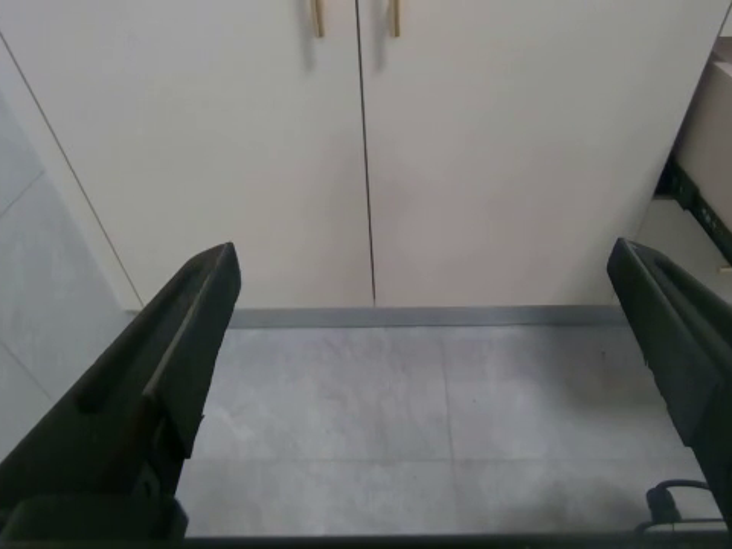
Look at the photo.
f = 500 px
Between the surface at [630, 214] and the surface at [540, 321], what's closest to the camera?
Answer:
the surface at [630, 214]
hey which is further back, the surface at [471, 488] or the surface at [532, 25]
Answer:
the surface at [471, 488]
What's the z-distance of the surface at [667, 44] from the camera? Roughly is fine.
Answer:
about 57 cm
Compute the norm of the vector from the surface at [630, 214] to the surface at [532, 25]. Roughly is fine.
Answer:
about 34 cm
